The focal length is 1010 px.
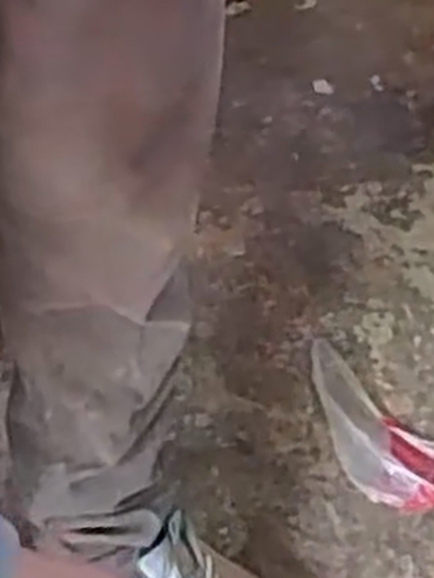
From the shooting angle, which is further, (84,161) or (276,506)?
(276,506)

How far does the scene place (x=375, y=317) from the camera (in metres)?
1.19

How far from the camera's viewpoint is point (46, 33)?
54.4cm

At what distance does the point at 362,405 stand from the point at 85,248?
1.752 ft

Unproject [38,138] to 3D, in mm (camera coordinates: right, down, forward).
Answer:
(-100, -85, 580)

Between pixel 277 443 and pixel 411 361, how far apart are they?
19.2 centimetres

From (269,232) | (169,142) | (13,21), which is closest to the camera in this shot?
(13,21)

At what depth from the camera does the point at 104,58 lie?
0.56 metres

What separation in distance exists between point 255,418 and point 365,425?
0.12 metres

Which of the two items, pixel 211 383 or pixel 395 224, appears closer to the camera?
pixel 211 383

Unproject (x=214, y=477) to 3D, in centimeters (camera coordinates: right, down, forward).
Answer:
(-0.2, 19.2, 103.6)

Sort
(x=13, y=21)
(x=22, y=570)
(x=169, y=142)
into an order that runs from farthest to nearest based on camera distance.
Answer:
(x=169, y=142), (x=13, y=21), (x=22, y=570)

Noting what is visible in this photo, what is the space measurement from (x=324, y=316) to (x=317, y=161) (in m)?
0.32

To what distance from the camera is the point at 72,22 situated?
0.54m

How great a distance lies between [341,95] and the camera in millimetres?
1546

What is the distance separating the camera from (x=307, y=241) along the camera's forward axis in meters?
1.30

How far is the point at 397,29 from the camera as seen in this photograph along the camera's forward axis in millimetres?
1699

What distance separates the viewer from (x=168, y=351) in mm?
752

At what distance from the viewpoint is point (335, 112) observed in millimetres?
1504

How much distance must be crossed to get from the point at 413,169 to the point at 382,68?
0.878 feet

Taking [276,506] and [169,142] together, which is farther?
[276,506]

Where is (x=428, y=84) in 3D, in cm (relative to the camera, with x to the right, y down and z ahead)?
(34.7, -33.7, 163.3)

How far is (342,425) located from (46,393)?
1.322 feet
